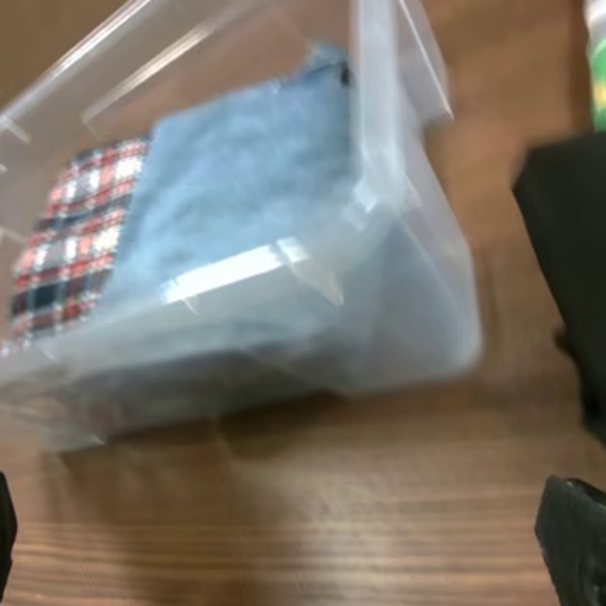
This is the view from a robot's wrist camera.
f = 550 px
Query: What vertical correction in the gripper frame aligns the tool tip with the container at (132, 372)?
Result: 0.064 metres down
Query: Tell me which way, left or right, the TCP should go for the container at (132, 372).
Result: left
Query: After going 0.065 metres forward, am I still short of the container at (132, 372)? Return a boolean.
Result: true
